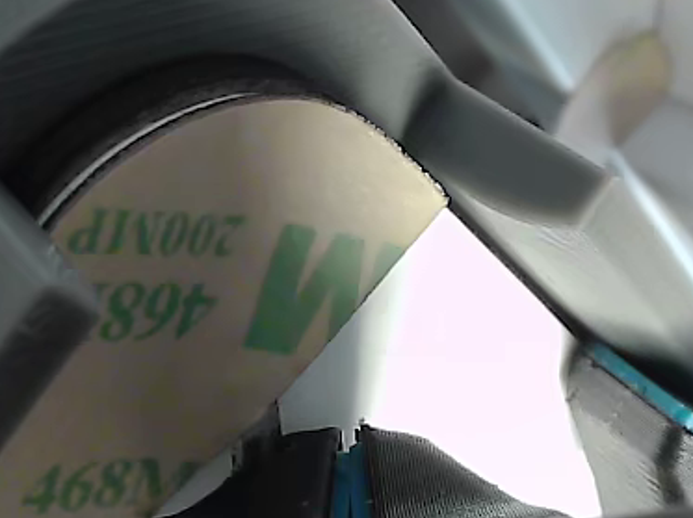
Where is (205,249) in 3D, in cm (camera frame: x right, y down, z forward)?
(-1.1, -0.1, 10.2)

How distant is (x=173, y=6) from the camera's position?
0.317ft

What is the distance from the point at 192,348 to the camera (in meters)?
0.107

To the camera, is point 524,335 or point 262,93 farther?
point 524,335

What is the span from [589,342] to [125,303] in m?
0.072

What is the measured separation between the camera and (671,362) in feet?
0.467

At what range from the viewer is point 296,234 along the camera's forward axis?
0.109 meters

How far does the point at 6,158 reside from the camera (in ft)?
0.305

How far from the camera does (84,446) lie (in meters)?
0.104

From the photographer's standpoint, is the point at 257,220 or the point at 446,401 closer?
the point at 257,220

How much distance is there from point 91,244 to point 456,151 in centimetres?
3.9

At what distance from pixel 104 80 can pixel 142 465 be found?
3.5 cm

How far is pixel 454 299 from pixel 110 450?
4.2 centimetres

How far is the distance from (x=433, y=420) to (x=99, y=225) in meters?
0.059

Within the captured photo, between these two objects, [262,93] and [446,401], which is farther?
[446,401]

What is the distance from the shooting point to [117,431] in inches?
4.17

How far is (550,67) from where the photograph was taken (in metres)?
0.288

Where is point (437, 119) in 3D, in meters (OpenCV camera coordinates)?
(0.008, -0.013, 0.120)

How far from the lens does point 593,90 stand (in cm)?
30.1

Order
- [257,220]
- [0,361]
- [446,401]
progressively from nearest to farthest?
1. [0,361]
2. [257,220]
3. [446,401]

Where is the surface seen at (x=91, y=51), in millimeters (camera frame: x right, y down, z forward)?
(-19, -15, 94)

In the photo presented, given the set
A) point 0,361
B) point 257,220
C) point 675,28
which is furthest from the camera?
point 675,28
